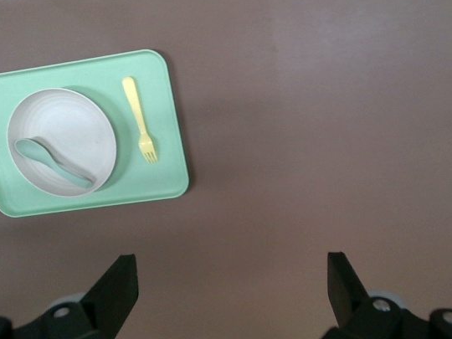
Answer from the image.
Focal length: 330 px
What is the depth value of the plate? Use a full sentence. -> The plate sits 58.0 centimeters from the camera.
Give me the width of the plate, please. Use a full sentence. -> The estimated width of the plate is 19.7 centimeters.
